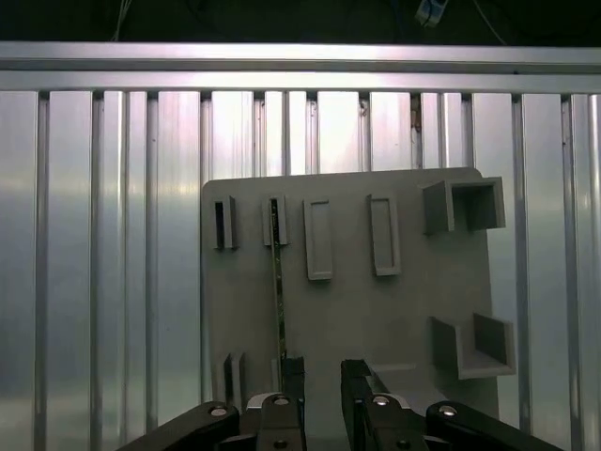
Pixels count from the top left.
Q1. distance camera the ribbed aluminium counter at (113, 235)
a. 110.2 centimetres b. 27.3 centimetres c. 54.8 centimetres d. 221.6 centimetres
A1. b

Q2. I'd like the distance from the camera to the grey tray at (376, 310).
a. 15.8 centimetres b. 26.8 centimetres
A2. b

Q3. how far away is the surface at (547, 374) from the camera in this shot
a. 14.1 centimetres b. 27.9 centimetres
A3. b

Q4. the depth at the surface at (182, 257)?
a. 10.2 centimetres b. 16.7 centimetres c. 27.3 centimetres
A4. c

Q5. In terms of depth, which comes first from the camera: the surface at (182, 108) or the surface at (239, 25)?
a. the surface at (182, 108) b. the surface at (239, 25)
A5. a

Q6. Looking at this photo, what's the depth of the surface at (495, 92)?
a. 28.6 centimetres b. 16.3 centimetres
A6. a

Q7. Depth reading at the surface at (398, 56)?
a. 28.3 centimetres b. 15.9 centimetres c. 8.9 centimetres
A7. a

